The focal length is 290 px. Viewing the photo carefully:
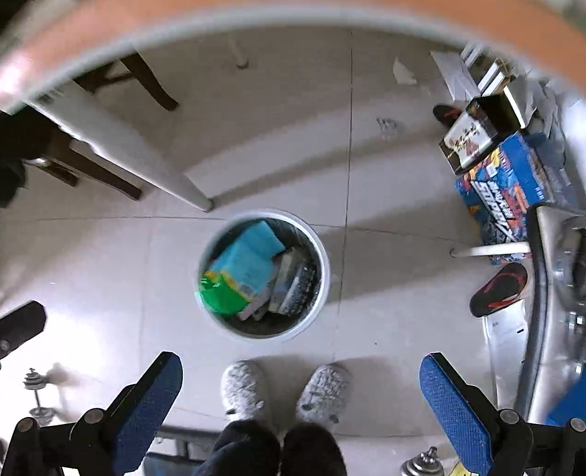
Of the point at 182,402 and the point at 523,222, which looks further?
the point at 182,402

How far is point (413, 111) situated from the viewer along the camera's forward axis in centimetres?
82.8

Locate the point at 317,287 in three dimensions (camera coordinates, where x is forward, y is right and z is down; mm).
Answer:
(544, 46, 96)

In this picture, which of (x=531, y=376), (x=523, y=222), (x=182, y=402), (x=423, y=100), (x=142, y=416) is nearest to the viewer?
(x=142, y=416)

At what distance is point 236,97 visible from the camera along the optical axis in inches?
35.35

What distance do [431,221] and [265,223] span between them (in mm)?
495

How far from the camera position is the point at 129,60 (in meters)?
0.619

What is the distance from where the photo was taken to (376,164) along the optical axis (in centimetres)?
80.5

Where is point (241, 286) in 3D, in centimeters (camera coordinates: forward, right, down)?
(50.8, -9.4, 8.8)

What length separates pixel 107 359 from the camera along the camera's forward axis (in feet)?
2.549

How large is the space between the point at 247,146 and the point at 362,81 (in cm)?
45.6

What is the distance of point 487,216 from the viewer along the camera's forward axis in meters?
0.663

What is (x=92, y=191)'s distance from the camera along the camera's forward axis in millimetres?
901

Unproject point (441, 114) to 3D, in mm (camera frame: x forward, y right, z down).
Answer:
(807, 489, -431)

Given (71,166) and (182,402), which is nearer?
(71,166)

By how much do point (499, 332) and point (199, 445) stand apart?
98.8 centimetres

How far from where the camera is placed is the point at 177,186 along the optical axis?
1.999ft

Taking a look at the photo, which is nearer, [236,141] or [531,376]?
[531,376]

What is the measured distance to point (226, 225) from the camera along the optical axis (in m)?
0.535

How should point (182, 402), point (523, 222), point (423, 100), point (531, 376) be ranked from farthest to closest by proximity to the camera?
point (423, 100) → point (182, 402) → point (523, 222) → point (531, 376)

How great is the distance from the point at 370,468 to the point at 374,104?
1158 millimetres

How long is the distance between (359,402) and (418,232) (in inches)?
20.13

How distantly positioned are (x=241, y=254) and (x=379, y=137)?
581 mm
